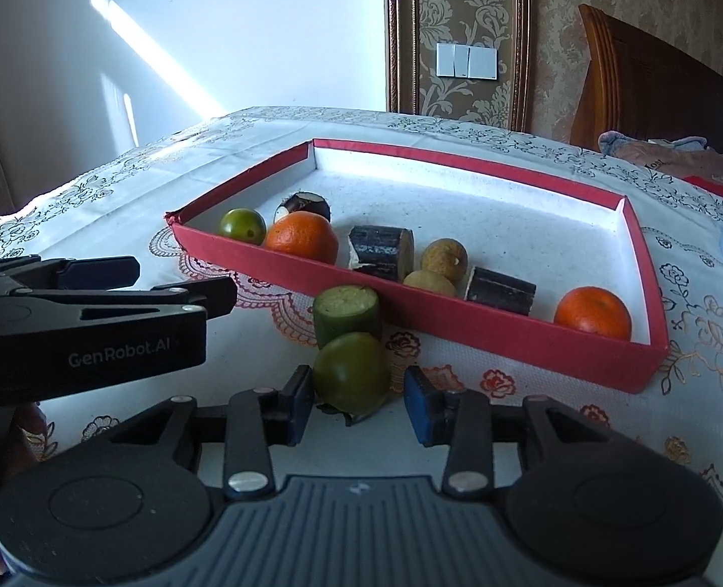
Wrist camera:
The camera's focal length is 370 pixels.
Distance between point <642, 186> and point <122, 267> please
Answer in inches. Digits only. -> 22.4
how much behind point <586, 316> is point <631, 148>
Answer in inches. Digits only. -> 25.3
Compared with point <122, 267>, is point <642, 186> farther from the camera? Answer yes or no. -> Yes
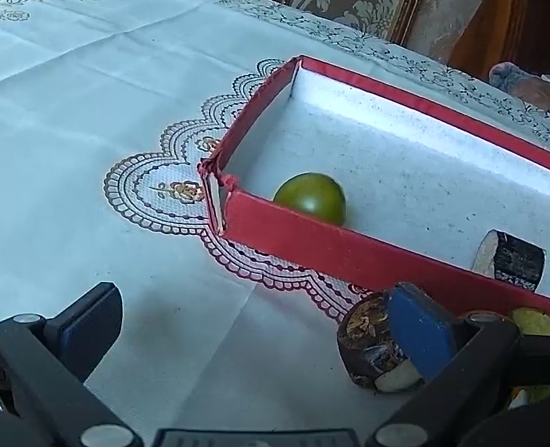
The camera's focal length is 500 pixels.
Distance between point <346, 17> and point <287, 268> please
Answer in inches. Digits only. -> 35.4
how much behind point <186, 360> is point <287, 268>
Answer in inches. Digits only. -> 2.2
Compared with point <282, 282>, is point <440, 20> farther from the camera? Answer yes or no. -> Yes
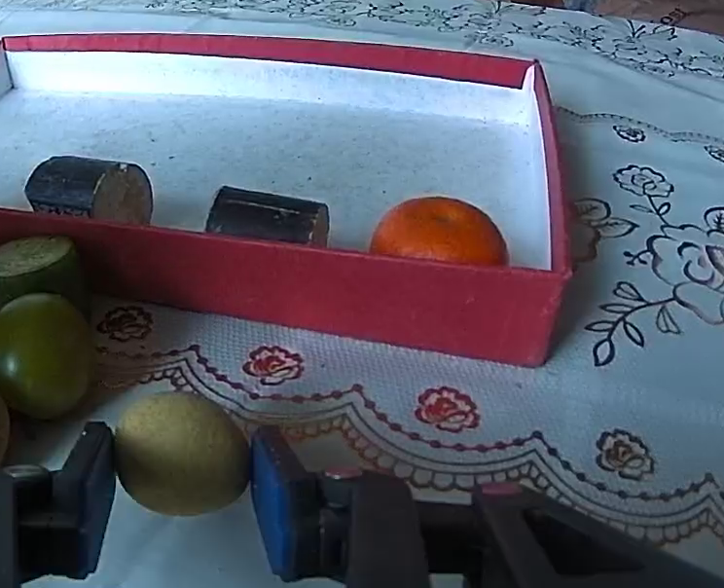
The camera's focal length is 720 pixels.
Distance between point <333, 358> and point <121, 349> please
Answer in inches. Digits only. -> 2.6
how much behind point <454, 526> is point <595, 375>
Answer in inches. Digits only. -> 5.0
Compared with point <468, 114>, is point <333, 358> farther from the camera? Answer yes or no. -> No
